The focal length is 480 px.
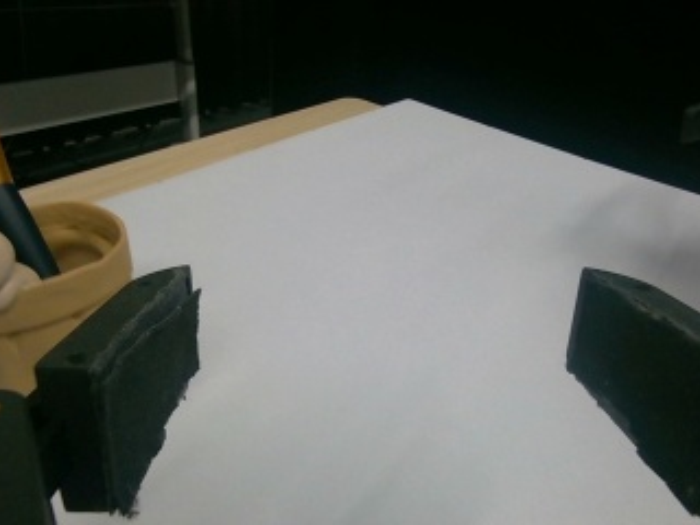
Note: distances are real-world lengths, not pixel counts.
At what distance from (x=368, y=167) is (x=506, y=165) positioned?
157 mm

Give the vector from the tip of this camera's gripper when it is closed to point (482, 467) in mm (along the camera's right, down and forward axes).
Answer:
(54, 90, 112)

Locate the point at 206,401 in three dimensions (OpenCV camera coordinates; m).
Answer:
(-0.073, 0.070, 0.237)

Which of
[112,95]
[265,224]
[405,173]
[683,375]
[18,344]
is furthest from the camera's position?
[112,95]

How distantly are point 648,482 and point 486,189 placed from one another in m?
0.299

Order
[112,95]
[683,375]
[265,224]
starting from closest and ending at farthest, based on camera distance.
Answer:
[683,375], [265,224], [112,95]

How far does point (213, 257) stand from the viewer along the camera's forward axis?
336 mm

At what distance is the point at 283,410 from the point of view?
238mm

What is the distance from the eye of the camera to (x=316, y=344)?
0.912 feet

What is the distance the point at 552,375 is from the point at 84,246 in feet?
0.879

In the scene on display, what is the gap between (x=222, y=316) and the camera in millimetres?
289

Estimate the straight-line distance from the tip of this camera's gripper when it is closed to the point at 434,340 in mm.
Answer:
187

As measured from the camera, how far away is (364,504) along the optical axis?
204mm

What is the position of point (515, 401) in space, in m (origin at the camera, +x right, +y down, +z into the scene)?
(0.089, 0.075, 0.259)

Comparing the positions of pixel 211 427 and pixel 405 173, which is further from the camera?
pixel 405 173

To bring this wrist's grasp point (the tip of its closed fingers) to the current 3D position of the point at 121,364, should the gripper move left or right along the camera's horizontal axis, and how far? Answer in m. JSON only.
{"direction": "left", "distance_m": 0.040}

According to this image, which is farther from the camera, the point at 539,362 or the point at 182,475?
the point at 539,362

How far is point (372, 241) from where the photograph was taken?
37.2cm

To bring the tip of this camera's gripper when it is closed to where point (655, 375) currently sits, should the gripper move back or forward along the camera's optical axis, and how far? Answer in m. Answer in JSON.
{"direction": "back", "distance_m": 0.035}

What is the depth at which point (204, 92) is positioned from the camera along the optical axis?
2148 mm

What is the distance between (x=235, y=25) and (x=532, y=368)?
7.184ft

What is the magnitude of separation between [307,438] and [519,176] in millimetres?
382

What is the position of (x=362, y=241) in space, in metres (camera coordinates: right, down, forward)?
(0.009, -0.016, 0.371)

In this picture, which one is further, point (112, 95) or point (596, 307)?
point (112, 95)

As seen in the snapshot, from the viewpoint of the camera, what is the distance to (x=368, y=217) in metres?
0.402

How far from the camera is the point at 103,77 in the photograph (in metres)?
1.654

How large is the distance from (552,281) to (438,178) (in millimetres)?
168
